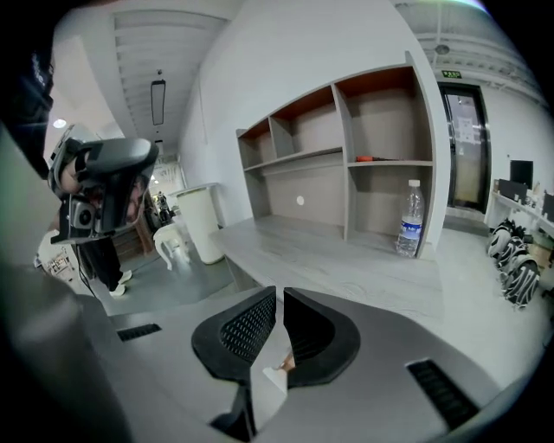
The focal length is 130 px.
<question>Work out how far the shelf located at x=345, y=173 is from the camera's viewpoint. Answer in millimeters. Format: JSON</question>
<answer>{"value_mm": 371}</answer>
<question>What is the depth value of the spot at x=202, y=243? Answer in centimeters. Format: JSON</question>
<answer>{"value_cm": 111.2}</answer>
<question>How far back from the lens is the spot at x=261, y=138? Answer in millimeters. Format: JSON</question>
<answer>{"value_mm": 737}</answer>
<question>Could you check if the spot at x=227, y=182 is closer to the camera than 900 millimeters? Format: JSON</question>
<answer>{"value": false}</answer>
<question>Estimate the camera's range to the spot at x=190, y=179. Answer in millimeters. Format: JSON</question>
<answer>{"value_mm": 2743}</answer>
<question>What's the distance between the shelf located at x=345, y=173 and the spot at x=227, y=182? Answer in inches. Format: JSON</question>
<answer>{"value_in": 48.9}</answer>
